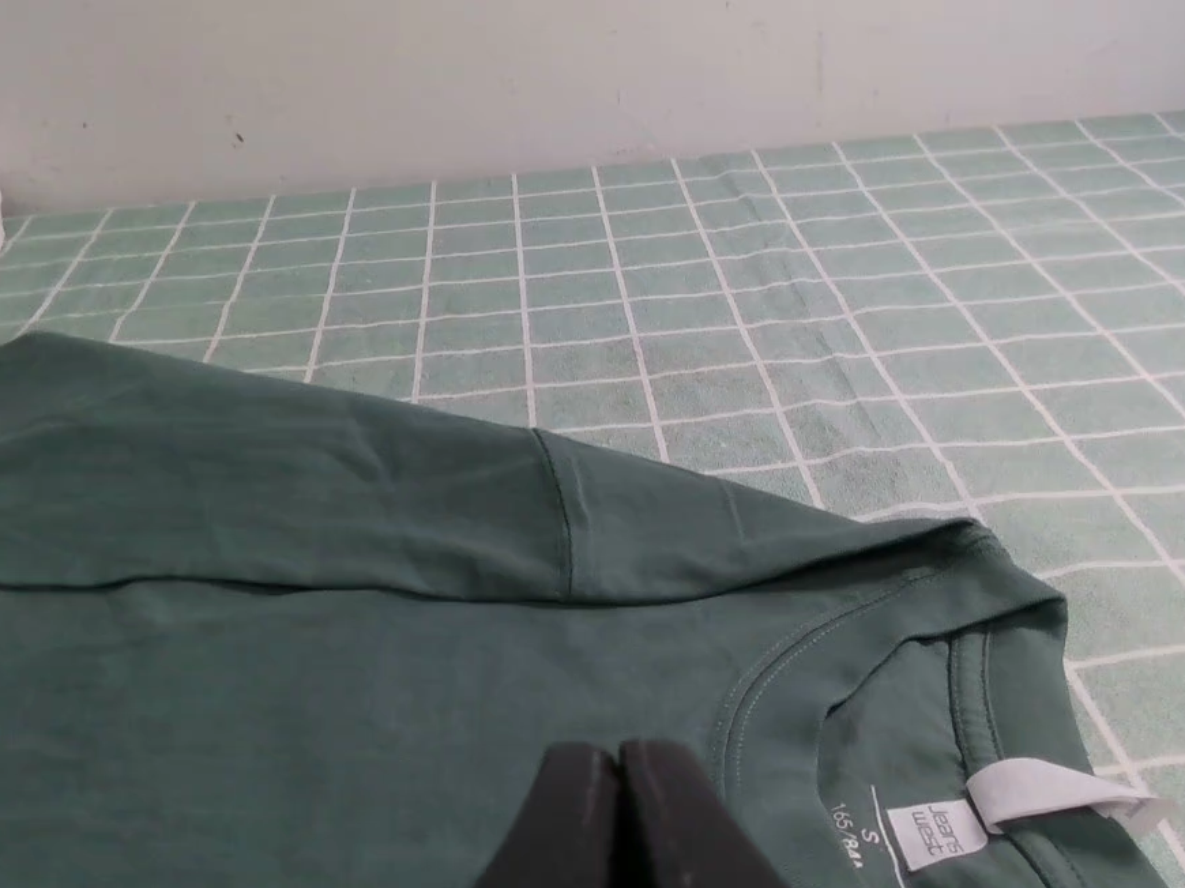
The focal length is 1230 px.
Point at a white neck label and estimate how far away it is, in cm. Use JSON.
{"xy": [1054, 798], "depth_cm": 30.1}
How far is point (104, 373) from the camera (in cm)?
51.7
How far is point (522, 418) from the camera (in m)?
0.494
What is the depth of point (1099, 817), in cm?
30.1
